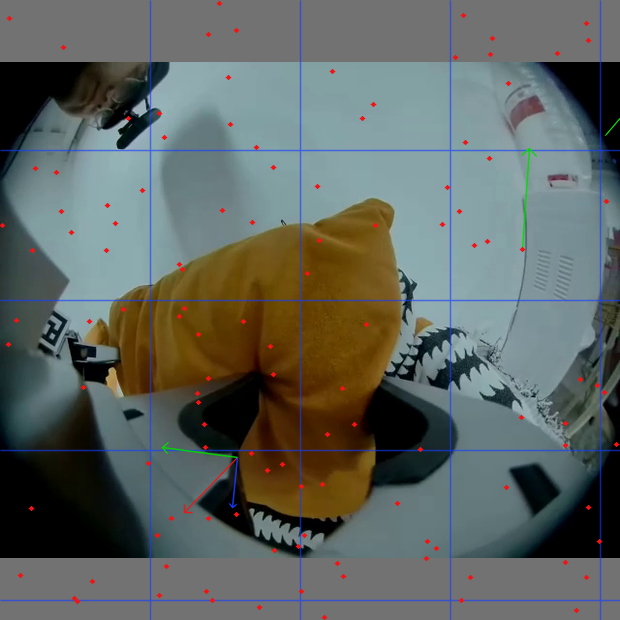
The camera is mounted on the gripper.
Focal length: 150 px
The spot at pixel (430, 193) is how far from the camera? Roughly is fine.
The camera is separated from the spot at pixel (430, 193) by 0.37 m.
